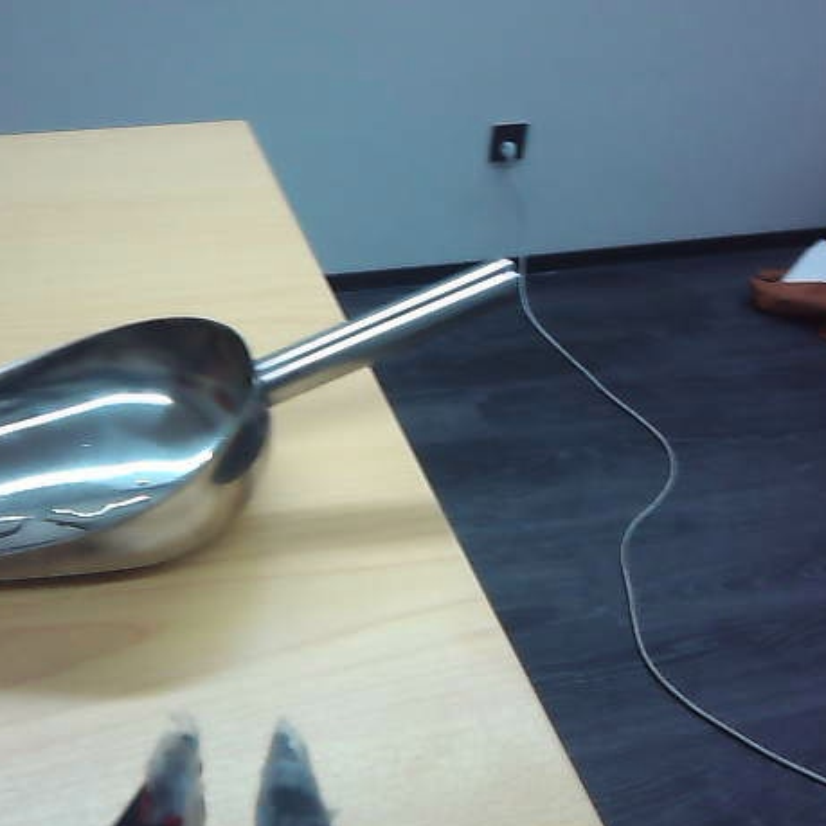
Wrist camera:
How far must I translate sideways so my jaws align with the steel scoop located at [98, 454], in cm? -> 7.6 to the left
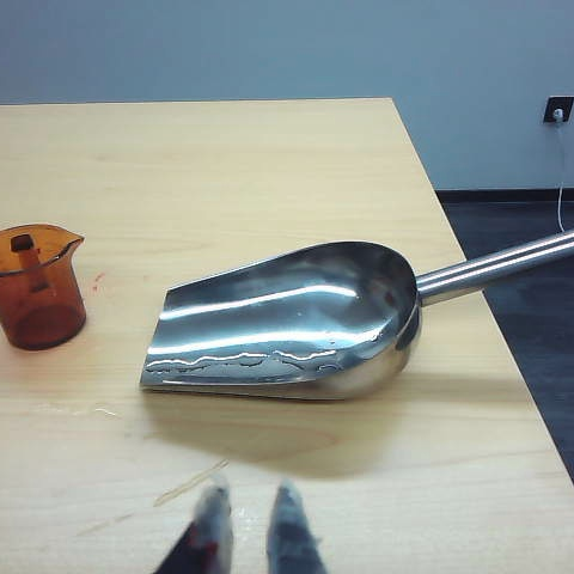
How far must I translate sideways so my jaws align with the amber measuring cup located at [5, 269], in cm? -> 18.0 to the left
